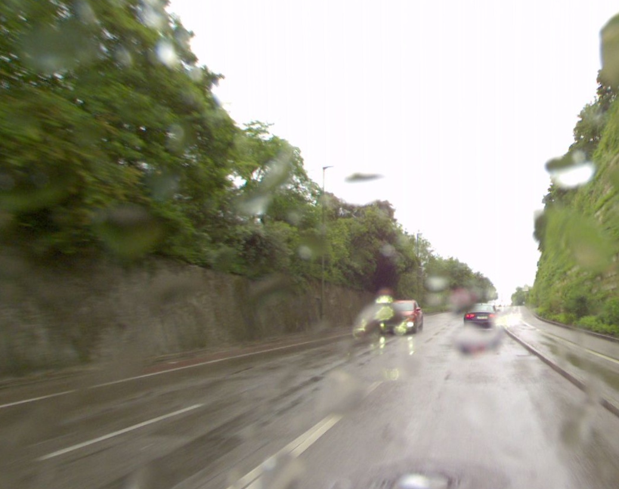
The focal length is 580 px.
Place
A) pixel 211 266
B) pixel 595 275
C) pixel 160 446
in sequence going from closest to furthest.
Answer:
pixel 160 446
pixel 211 266
pixel 595 275

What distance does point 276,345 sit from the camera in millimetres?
21182

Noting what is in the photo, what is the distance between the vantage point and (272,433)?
23.1ft

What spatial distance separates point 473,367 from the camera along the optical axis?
1260 centimetres

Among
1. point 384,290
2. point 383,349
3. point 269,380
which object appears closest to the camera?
point 269,380

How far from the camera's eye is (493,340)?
2557 cm

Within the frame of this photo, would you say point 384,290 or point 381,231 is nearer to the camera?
point 381,231

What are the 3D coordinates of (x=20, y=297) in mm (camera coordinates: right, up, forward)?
(-5369, -1111, 13303)

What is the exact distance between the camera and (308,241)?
26.5 m

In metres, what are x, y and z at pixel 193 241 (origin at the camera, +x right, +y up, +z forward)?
(-3.40, 0.03, 20.36)

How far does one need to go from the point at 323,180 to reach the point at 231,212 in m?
6.39

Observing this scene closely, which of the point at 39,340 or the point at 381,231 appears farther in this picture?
the point at 381,231

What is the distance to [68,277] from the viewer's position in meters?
14.6

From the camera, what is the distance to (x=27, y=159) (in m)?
12.5

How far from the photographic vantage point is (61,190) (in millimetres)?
14530

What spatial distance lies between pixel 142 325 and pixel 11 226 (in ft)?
13.0

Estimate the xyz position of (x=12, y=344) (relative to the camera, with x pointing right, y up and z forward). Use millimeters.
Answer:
(-5314, -1934, 12749)

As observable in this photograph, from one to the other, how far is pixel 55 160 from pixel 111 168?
1759mm

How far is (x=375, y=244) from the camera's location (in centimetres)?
3453

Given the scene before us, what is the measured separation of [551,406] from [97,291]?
36.6 ft

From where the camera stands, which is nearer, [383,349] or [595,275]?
[383,349]

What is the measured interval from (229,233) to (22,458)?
16747mm

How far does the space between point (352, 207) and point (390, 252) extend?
4.78 metres
